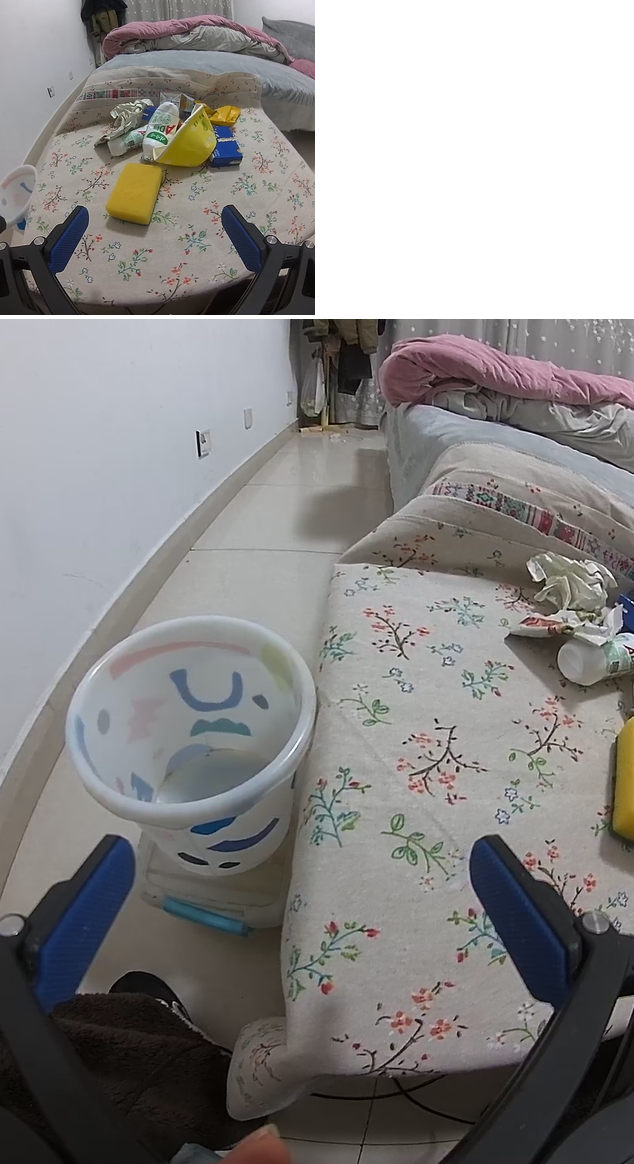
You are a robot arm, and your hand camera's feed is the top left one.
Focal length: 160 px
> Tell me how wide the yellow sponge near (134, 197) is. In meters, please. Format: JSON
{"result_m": 0.062}
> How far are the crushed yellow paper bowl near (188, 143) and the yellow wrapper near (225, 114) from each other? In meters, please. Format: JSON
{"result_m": 0.191}
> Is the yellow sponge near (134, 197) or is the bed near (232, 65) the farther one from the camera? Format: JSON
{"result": "bed"}
